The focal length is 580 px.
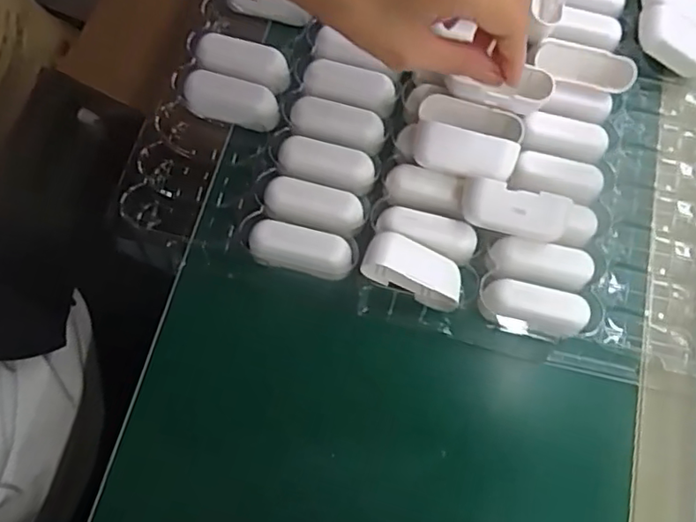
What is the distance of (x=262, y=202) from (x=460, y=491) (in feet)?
0.70

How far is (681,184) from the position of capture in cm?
40.5

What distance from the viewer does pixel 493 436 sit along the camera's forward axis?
1.186 feet

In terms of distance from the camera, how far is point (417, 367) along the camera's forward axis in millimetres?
364

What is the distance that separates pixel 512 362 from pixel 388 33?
21.3 cm

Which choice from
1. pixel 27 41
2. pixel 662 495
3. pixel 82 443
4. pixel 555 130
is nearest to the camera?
pixel 662 495

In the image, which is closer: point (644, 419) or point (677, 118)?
point (644, 419)

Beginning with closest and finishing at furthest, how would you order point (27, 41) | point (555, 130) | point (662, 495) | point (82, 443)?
point (662, 495), point (555, 130), point (82, 443), point (27, 41)

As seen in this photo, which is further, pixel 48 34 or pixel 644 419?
pixel 48 34

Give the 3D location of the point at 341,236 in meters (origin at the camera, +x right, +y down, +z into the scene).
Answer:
(-0.004, -0.015, 0.360)

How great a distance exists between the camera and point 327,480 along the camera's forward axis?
1.142 ft

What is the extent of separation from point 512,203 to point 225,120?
0.20 metres

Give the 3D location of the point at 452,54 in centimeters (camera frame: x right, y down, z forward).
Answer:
(5.5, -11.0, 30.7)

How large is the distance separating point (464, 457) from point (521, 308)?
9.8 centimetres

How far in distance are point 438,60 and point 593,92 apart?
0.15m

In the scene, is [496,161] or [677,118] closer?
[496,161]

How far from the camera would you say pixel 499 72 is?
32.2cm

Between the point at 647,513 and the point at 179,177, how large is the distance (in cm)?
36.2

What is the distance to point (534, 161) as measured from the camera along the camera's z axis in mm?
382

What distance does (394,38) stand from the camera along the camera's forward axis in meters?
0.29

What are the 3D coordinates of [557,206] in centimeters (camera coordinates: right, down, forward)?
(12.6, -3.3, 34.7)

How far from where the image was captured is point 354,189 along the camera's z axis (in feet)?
1.22

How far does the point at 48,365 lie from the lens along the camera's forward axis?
16.41 inches
